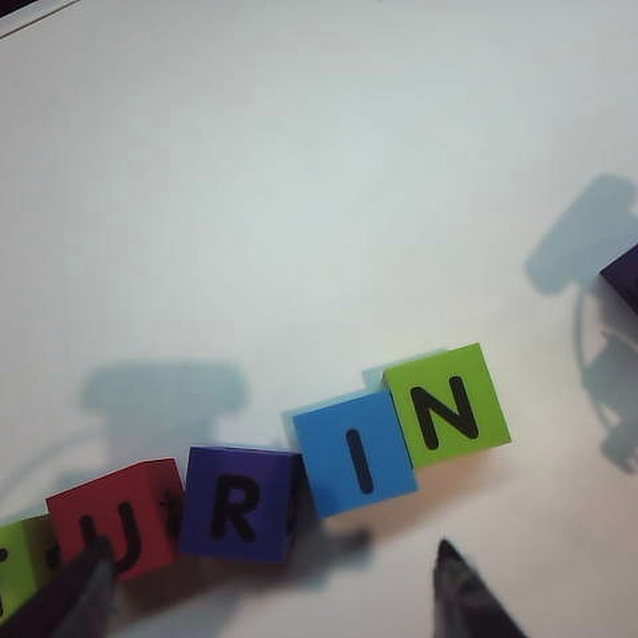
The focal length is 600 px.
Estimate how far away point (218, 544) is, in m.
0.285
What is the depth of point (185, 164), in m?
0.381
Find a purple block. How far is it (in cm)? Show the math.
Pixel: (241, 491)
Edge pixels: (235, 559), (247, 449)
Size in the image = √((247 − 235)² + (559 − 449)²) = 111 px
Real size ≈ 5.0 cm
Depth = focal length × real size / size in the image = 600 × 5.0 / 111 = 27.0 cm
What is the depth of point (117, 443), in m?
0.350
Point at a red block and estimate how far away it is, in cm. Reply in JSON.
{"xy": [130, 505], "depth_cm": 27.2}
